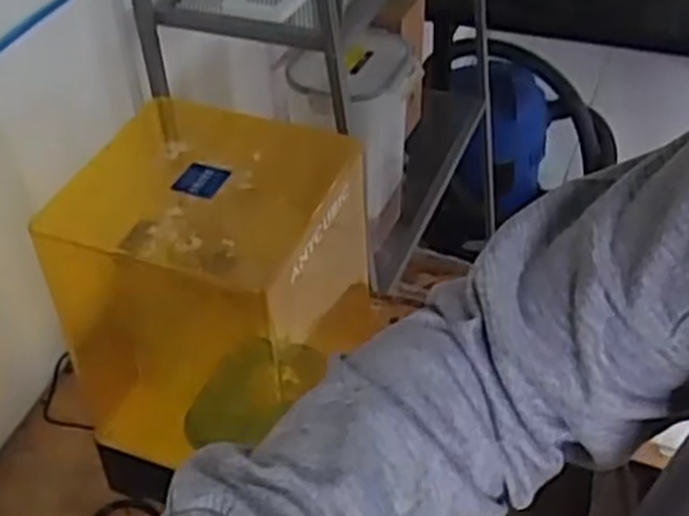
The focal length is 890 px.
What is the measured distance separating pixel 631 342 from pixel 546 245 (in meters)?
0.07

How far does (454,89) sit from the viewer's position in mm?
1606

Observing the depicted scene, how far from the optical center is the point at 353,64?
1.14 metres

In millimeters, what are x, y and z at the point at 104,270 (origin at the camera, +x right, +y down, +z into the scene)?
(-191, 10, 708)

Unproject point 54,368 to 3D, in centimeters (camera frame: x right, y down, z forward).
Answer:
(-34.9, 13.3, 106.6)

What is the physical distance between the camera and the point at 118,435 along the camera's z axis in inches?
35.28

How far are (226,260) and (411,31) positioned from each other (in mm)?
732

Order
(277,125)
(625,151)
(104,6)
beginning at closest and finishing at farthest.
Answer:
1. (277,125)
2. (104,6)
3. (625,151)

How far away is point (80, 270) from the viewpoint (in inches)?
28.02

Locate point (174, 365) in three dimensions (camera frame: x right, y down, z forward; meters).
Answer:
(-0.162, 0.103, 0.847)

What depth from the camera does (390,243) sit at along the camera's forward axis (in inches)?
51.75

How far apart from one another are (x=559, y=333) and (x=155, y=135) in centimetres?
51.2

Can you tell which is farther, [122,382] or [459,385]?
[122,382]

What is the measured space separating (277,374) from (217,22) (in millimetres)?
403

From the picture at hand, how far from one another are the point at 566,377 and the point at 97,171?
1.630ft

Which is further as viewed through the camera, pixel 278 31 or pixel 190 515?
pixel 278 31

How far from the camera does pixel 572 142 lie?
2.07 meters

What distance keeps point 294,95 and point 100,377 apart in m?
0.43

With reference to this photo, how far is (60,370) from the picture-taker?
41.65 inches

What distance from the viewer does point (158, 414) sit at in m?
0.89

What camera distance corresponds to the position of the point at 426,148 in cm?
156.6

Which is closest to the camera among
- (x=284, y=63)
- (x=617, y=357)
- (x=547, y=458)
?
(x=617, y=357)

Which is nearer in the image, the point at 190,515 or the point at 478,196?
the point at 190,515
